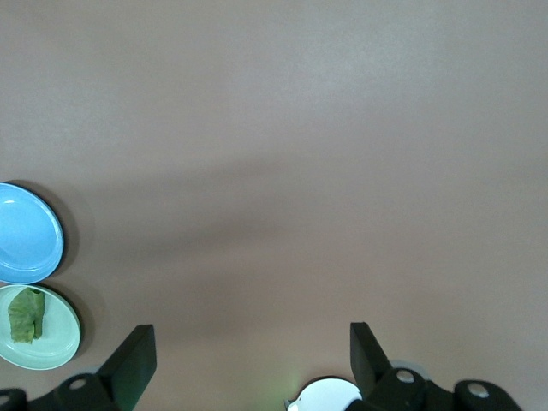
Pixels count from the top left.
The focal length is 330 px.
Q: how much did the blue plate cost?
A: i can't tell what it cost from the photo.
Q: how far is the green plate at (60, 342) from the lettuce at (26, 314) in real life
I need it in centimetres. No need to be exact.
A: The vector from the lettuce at (26, 314) to the green plate at (60, 342) has a length of 9 centimetres.
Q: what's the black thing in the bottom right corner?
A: it's one of the robot gripper's fingers.
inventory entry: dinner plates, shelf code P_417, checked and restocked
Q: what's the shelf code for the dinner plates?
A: P_417
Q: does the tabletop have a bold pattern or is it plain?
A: plain, with a soft sheen
